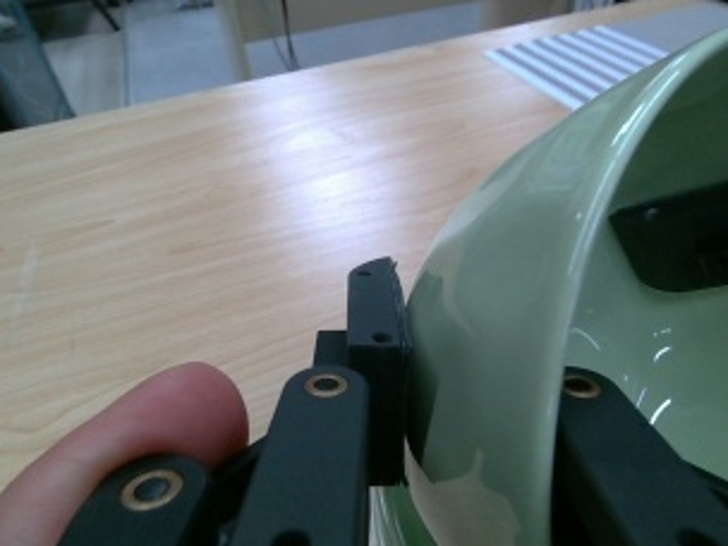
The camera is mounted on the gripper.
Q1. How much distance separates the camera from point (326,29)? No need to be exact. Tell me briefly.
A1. 1632 millimetres.

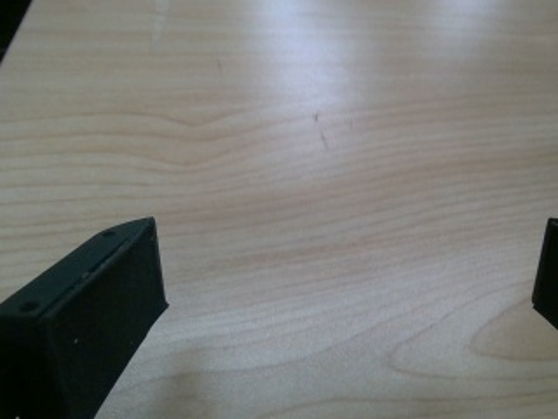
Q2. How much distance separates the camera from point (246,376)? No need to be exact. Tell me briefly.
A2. 110 millimetres.

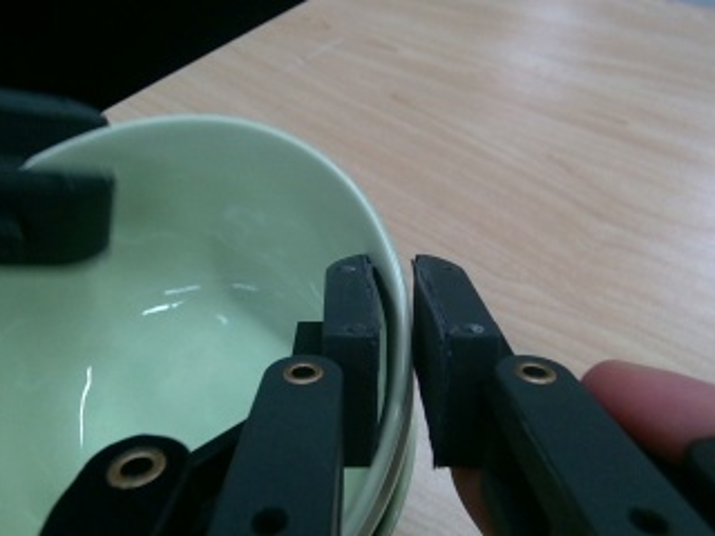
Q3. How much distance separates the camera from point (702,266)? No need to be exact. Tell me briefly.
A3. 233 millimetres.

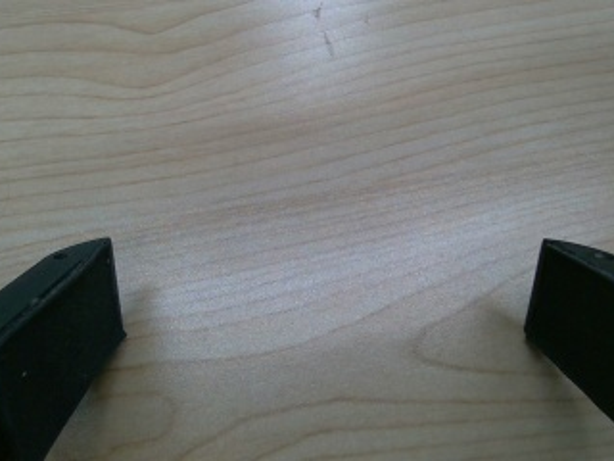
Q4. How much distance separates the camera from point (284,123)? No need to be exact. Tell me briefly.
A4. 122 millimetres.

